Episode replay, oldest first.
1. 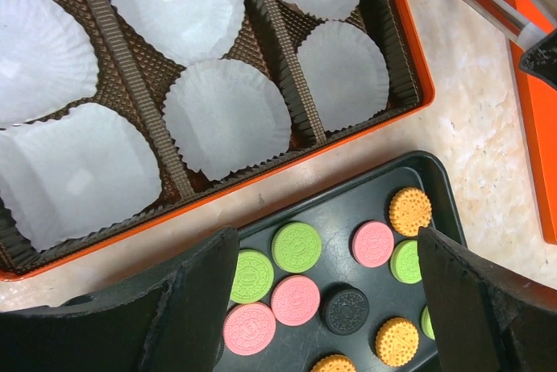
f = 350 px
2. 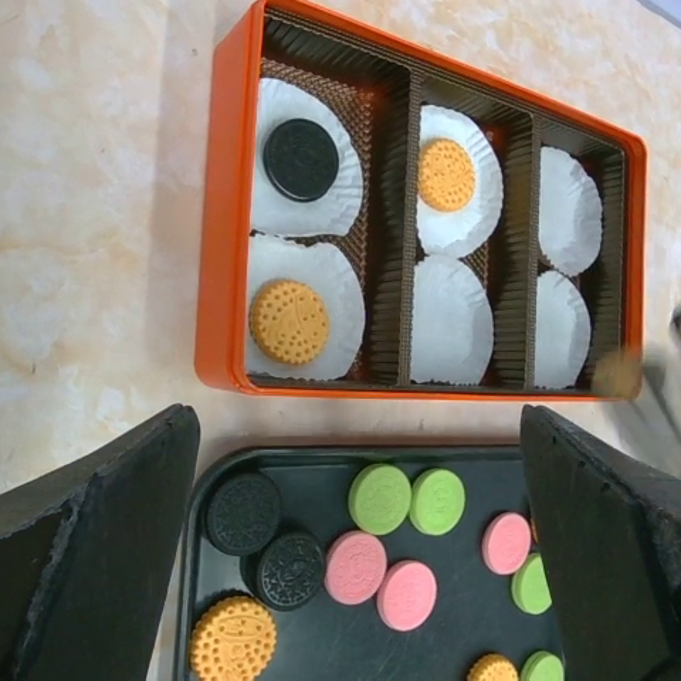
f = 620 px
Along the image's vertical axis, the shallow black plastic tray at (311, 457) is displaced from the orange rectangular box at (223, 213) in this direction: down.
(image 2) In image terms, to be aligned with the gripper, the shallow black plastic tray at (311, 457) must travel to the right.
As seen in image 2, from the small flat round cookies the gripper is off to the left.
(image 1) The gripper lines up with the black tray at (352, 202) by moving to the right.
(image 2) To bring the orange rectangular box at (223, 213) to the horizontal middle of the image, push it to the right.
